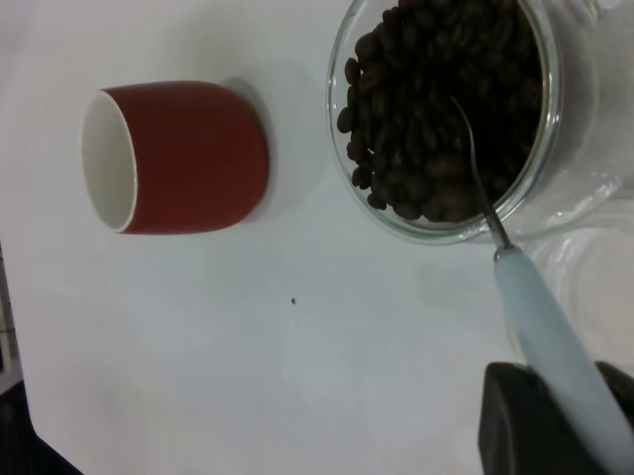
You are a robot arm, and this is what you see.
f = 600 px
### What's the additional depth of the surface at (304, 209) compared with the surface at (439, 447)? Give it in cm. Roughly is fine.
Approximately 5 cm.

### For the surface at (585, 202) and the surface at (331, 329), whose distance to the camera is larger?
The surface at (331, 329).

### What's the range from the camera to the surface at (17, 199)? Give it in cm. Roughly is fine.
Approximately 79 cm.

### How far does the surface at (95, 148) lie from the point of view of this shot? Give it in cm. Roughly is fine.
Approximately 37 cm.

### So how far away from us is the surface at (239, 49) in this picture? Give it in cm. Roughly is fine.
Approximately 38 cm.

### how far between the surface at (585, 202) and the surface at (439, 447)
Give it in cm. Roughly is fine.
Approximately 15 cm.

